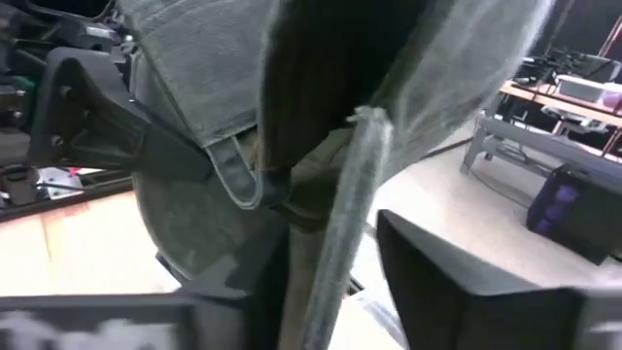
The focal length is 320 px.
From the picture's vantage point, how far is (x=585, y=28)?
2.94 m

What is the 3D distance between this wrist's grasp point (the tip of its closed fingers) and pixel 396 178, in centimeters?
267.6

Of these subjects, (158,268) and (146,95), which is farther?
(158,268)

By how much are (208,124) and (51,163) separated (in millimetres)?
76

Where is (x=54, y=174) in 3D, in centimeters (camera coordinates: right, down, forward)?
(-48.5, 0.2, 59.7)

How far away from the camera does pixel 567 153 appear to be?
2.30 m

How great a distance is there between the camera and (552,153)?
7.896 ft

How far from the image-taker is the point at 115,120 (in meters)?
0.15

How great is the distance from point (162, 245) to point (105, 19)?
12.8cm

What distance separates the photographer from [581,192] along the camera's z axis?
1995 millimetres

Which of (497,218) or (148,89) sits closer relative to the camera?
(148,89)

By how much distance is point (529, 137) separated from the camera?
2.57 m

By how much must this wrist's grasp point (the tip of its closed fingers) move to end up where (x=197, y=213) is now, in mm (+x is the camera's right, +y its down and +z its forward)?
(-70, 3, 60)

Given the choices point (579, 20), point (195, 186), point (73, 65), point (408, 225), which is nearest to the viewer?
point (408, 225)

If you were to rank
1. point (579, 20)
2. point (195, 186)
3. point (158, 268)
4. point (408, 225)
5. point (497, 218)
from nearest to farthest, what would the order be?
point (408, 225) → point (195, 186) → point (158, 268) → point (497, 218) → point (579, 20)

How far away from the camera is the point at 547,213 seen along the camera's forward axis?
2.16 metres

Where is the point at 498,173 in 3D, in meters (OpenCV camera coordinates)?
(1.781, -0.002, 2.976)

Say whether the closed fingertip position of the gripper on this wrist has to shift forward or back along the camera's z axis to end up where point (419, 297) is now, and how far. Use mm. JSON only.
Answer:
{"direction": "back", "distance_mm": 32}

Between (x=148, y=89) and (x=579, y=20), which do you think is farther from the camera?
(x=579, y=20)

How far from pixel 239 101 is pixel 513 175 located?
3446 millimetres

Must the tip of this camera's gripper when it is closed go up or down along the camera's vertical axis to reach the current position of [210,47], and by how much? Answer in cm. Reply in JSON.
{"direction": "up", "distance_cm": 7.4}

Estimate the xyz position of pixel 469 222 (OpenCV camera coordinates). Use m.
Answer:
(1.145, 0.346, 2.256)

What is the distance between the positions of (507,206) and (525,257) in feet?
1.97

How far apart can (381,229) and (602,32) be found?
13.209 feet

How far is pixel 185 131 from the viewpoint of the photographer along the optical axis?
15.5cm

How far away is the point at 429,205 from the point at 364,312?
2068 mm

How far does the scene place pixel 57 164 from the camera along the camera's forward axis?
14.8 cm
